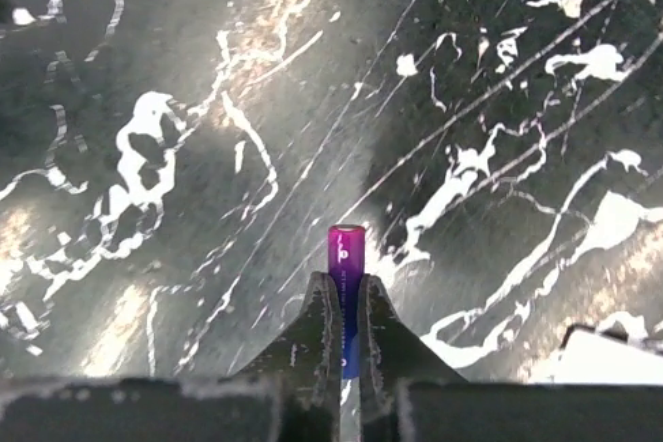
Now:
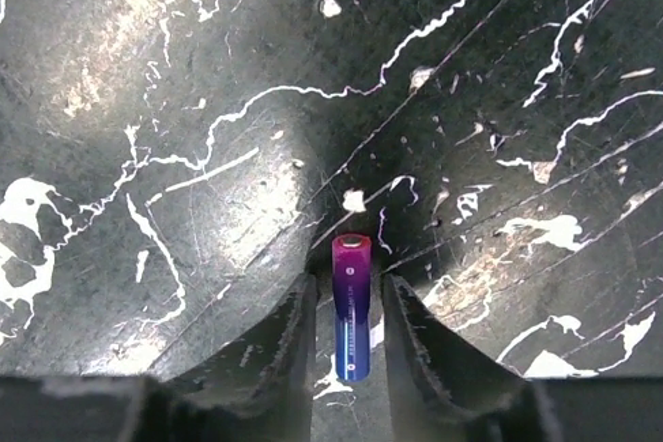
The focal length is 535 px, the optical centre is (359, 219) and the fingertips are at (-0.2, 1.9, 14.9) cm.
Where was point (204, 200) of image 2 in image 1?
[283, 87]
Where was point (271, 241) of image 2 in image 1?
[341, 116]
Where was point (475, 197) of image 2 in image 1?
[513, 42]
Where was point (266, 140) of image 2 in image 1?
[327, 23]
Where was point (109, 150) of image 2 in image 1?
[207, 56]
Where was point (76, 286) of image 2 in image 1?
[192, 182]
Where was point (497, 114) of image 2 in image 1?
out of view
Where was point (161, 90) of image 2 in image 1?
out of view
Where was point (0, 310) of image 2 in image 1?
[137, 214]
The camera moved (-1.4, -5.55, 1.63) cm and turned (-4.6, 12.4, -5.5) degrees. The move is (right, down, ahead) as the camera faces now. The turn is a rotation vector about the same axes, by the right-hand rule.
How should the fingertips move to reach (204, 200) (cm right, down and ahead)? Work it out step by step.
Match in image 1: (283, 87)
Lens distortion: small
Corrected for the turn = (283, 87) rotated by (4.6, -12.4, 5.5) degrees = (172, 18)
Parallax in y = 18 - 200 = -182 px
Pixels from centre = 18 - 219 = -201 px
Depth = (focal length × move down - pixels from centre × move ahead) / parallax = (535 × (-5.55) - (-201) × 1.63) / (-182) = (-2969.25 - (-327.63)) / (-182) = -2641.62 / (-182) = 14.5 cm
Right of the camera = (x - centre x) × depth / focal length = (204 - 359) × 14.5 / 535 = -4.2 cm
Down from the camera = (y - centre y) × depth / focal length = (200 - 219) × 14.5 / 535 = -0.5 cm
From the fingertips = (right, down, depth) - fingertips = (-4.2, -0.5, 14.5) - (-0.2, 1.9, 14.9) = (-4.0, -2.4, -0.4) cm
Would closing now pinch that exact spot? no
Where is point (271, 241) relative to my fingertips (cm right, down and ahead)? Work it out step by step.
Match in image 1: (341, 116)
Lens distortion: small
Corrected for the turn = (341, 116) rotated by (4.6, -12.4, 5.5) degrees = (234, 60)
Parallax in y = 60 - 241 = -181 px
Pixels from centre = 60 - 219 = -159 px
Depth = (focal length × move down - pixels from centre × move ahead) / parallax = (535 × (-5.55) - (-159) × 1.63) / (-181) = (-2969.25 - (-259.17)) / (-181) = -2710.08 / (-181) = 15.0 cm
Right of the camera = (x - centre x) × depth / focal length = (271 - 359) × 15.0 / 535 = -2.5 cm
Down from the camera = (y - centre y) × depth / focal length = (241 - 219) × 15.0 / 535 = 0.6 cm
From the fingertips = (right, down, depth) - fingertips = (-2.5, 0.6, 15.0) - (-0.2, 1.9, 14.9) = (-2.3, -1.3, 0.1) cm
Would closing now pinch that exact spot? maybe
